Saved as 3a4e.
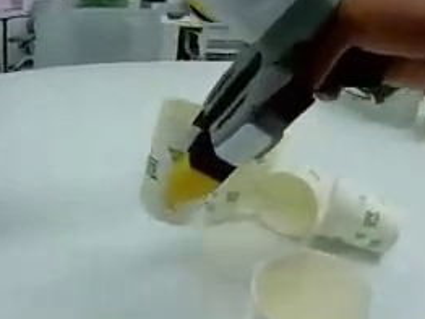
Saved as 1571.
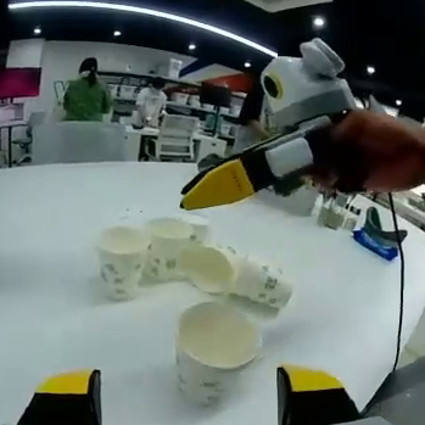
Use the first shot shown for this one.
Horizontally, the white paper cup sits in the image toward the right.
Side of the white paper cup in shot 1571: left.
